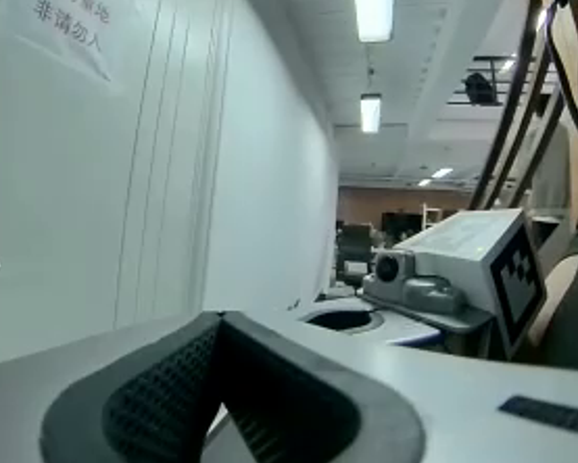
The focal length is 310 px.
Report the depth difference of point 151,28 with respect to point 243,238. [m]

-0.86 m

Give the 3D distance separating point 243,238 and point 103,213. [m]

0.93 m

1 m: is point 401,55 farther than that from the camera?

Yes

